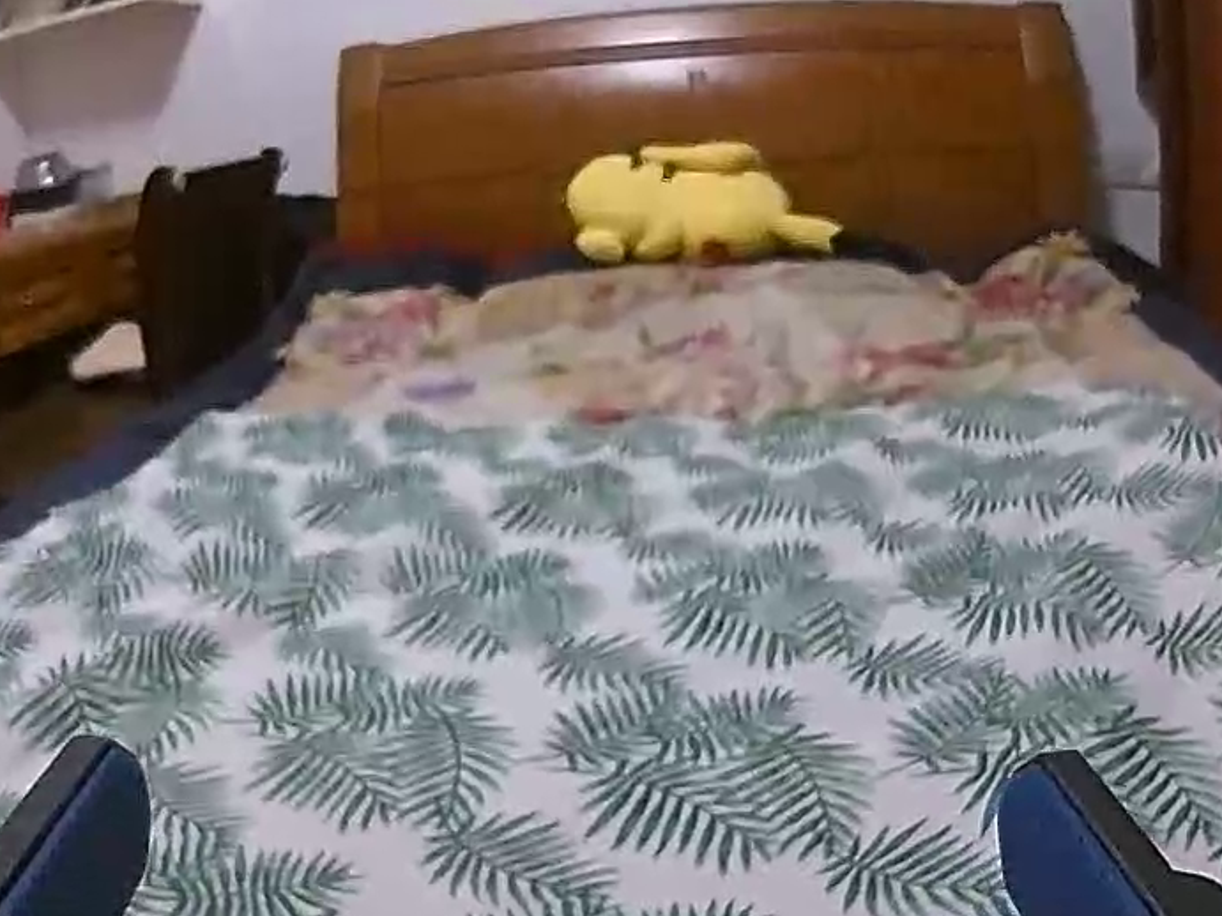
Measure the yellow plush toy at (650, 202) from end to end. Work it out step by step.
True size ≈ 38.3 cm
Edge pixels: (568, 206), (787, 197)
Size in the image = √((787 − 568)² + (206 − 197)²) = 219 px
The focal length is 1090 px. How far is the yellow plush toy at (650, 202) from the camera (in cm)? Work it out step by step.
Depth = focal length × true size / size in the image = 1090 × 38.3 / 219 = 190.6 cm
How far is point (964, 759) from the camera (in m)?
0.563
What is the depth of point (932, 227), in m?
1.922
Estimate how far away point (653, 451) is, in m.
1.125
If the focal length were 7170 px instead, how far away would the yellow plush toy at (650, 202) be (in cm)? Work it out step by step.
Depth = focal length × true size / size in the image = 7170 × 38.3 / 219 = 1253.9 cm
